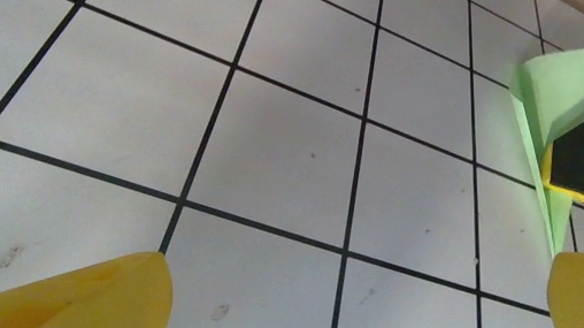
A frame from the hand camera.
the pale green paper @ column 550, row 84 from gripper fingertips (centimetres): 36.3
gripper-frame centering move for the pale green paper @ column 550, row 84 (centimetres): 17.4 right / 8.8 down
